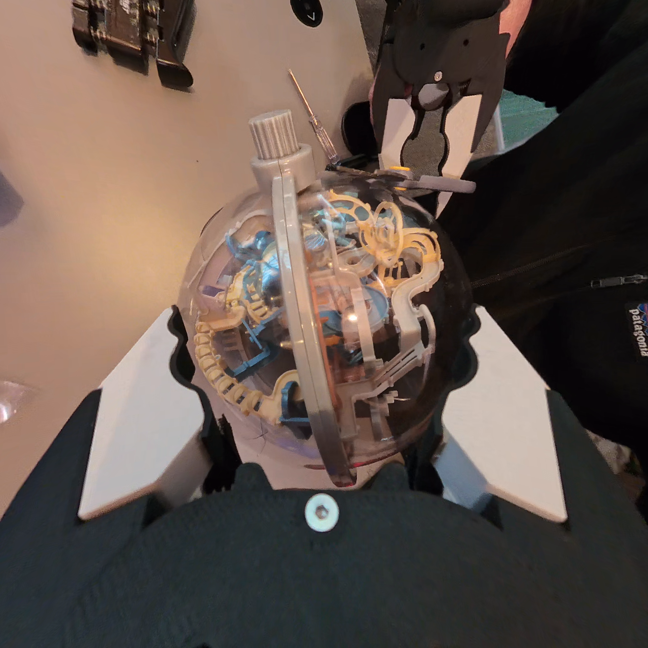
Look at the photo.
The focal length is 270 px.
- which farther point (x=216, y=436) or point (x=15, y=366): point (x=15, y=366)
- closer: point (x=216, y=477) or the pale counter seen at (x=105, y=210): point (x=216, y=477)
- depth at the dark tool holder seen at (x=133, y=38): 20.5 cm
- point (x=225, y=464) range from camera: 24.9 cm
- point (x=8, y=325) camera range: 20.3 cm
- point (x=17, y=366) depth from viewpoint: 20.7 cm
- distance camera to point (x=140, y=126): 22.6 cm
